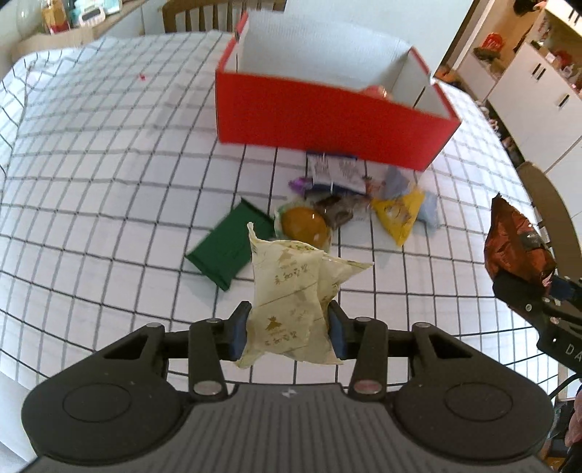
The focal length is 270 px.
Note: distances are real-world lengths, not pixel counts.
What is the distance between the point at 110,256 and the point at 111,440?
0.824 ft

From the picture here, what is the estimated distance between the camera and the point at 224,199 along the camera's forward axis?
11.16 inches

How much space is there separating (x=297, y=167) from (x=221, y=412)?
29.4 cm

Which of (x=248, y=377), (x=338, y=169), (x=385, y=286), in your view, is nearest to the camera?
(x=248, y=377)

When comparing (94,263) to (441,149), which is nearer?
(94,263)

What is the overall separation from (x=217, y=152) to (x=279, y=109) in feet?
0.310

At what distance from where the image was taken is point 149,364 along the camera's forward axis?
0.215 ft

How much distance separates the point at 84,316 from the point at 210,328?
0.212 metres

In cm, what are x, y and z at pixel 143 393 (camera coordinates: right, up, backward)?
(-3.5, -3.7, -5.2)

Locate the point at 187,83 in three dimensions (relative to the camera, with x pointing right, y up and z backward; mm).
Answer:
(-161, 255, -361)

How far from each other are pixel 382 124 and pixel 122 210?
11.89 inches

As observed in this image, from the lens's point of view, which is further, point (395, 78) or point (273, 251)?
point (395, 78)

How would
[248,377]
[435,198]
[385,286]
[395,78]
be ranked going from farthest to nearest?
[395,78] → [435,198] → [385,286] → [248,377]

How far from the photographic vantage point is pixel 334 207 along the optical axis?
0.269m

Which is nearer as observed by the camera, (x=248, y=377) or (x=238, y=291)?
(x=248, y=377)

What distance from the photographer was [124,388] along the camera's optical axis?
5.2 cm

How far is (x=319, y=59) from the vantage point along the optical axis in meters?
0.385

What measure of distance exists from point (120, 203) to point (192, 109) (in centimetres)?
17.0

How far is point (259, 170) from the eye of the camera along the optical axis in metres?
0.305

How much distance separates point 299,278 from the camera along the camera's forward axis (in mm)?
129

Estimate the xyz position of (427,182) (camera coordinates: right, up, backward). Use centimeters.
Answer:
(19.6, 8.4, -34.2)

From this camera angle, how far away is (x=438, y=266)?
0.289 metres

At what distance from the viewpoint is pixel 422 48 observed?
94.6cm
